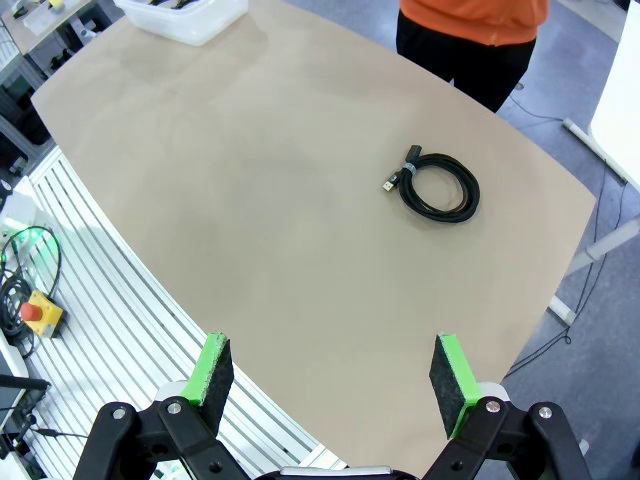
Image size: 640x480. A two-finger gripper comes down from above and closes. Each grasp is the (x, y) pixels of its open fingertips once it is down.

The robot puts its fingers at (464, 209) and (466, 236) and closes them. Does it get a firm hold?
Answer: No

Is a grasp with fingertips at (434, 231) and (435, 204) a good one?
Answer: Yes

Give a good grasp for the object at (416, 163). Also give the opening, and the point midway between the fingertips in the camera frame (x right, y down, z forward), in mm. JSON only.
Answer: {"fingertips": [[392, 167], [418, 180]], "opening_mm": 45, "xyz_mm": [128, -113, 542]}

